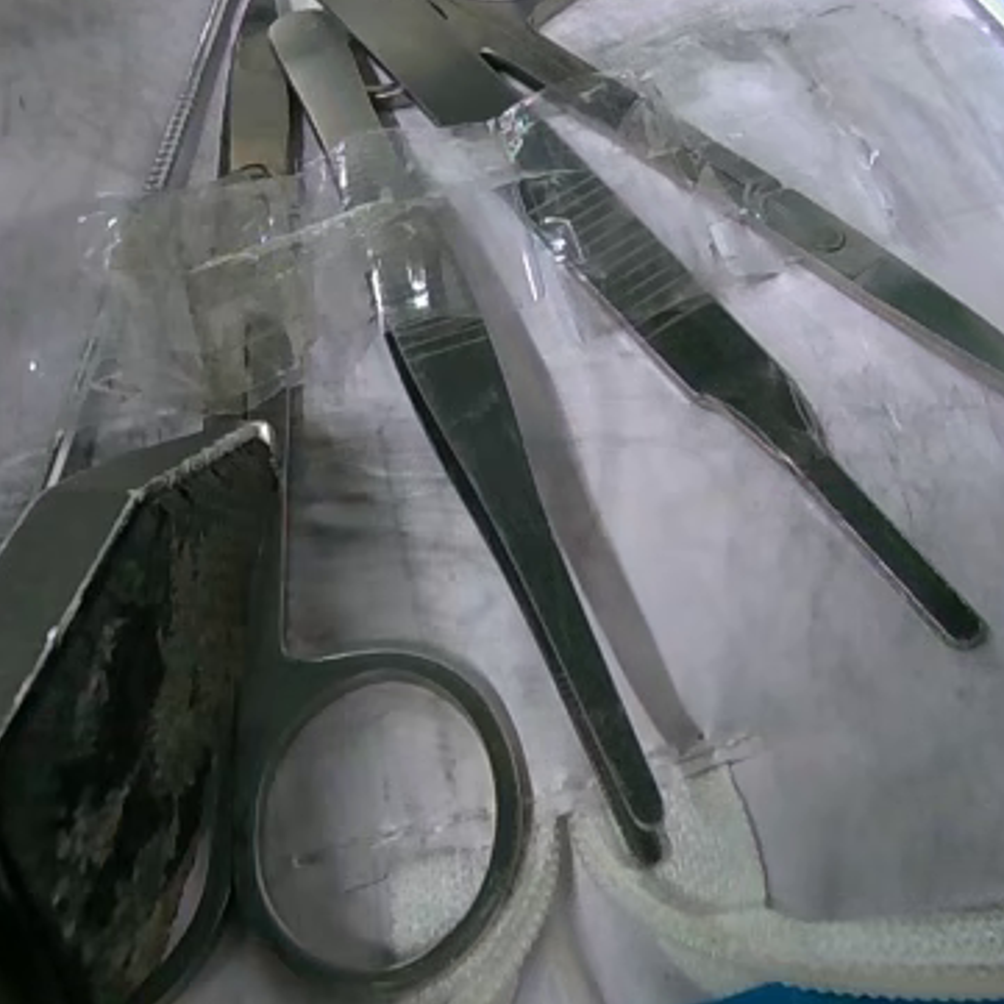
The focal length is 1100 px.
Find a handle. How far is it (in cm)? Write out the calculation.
Pixel: (301, 688)
Opposite edges: (383, 649), (383, 991)
Size in the image = 991 - 649 = 342 px
True size ~ 2.7 cm
Distance from the camera = focal length * true size / size in the image = 1100 * 2.7 / 342 = 8.7 cm
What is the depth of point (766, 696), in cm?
9.5
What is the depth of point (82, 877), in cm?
6.4
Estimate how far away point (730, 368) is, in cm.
11.3
